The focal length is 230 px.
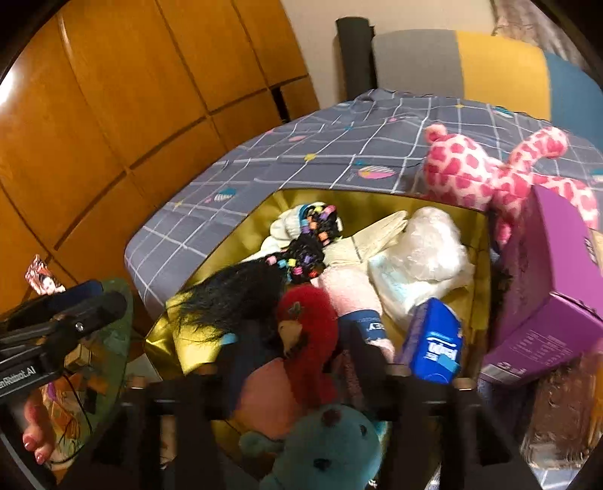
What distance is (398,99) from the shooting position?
0.619 meters

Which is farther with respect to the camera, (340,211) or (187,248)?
(187,248)

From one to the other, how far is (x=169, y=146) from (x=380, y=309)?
2.768 feet

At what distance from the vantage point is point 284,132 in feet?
2.208

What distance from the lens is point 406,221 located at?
0.691 ft

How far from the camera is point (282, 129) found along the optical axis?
700 millimetres

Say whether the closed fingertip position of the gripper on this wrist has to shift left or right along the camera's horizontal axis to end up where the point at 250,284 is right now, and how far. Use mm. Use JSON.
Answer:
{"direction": "left", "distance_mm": 42}

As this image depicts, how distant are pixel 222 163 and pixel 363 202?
0.573m

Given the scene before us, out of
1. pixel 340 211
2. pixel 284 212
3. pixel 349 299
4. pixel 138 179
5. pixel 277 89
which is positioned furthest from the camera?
pixel 277 89

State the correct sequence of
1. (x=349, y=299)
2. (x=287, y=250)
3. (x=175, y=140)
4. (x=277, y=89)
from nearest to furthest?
(x=349, y=299) < (x=287, y=250) < (x=175, y=140) < (x=277, y=89)

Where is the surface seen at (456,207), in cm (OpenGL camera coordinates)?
(15.7, 5.7, -18.8)

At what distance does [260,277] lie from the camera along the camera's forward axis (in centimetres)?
19.2

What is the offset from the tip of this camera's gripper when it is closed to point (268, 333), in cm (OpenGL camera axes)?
(-2.5, -1.8, -4.9)

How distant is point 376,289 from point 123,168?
801 mm

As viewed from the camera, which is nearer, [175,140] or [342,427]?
[342,427]

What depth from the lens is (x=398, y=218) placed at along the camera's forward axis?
0.686ft

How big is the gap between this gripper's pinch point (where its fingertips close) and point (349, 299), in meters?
0.059

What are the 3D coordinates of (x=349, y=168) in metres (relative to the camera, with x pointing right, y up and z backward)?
(0.092, 0.176, -0.394)

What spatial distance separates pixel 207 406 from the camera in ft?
0.202

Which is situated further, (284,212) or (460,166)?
(284,212)

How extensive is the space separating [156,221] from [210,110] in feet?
1.721

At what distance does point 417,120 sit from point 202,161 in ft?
2.485

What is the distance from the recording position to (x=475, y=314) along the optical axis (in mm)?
144

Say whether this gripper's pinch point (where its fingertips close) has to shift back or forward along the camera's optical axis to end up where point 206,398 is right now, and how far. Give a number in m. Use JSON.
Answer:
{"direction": "back", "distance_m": 0.064}

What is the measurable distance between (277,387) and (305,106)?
4.503 ft

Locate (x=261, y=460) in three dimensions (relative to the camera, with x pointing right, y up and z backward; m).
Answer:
(-0.025, -0.128, -0.109)

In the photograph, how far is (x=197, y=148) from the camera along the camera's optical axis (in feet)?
2.442
